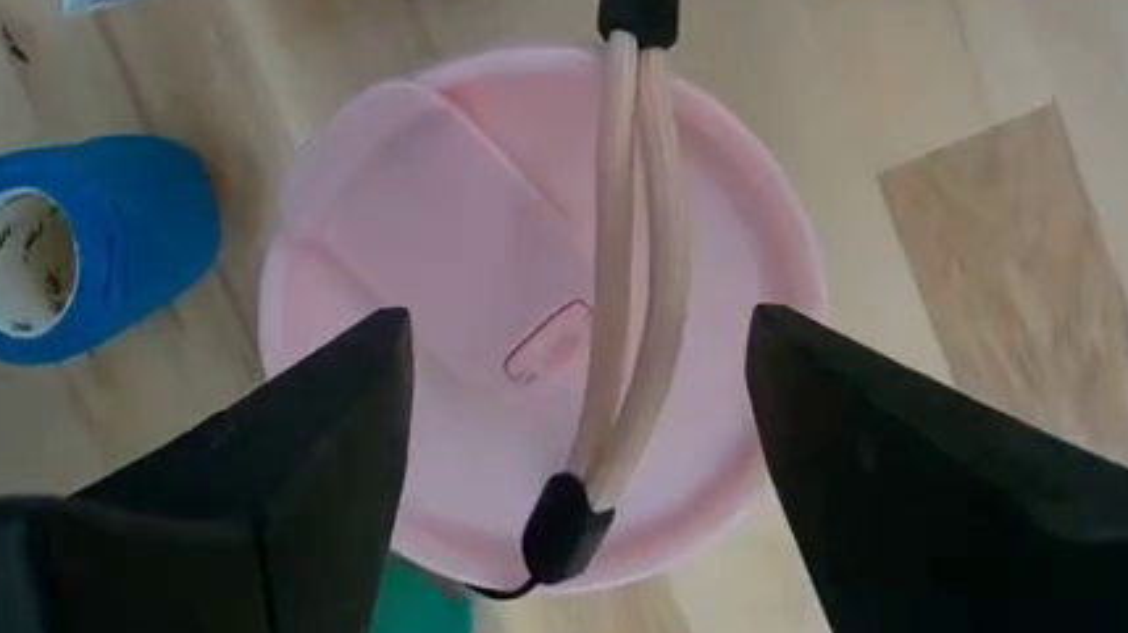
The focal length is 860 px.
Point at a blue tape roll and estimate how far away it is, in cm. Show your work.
Pixel: (74, 232)
Edge pixels: (44, 149), (107, 338)
Size in the image = sqrt((107 - 44)^2 + (338 - 149)^2) = 199 px
Physical size: about 4.2 cm
Distance from the camera = focal length * physical size / size in the image = 860 * 4.2 / 199 = 18.2 cm
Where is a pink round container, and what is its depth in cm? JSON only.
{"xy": [437, 187], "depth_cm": 12.9}
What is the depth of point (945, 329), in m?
0.215
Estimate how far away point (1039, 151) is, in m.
0.208
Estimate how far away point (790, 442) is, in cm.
9.3
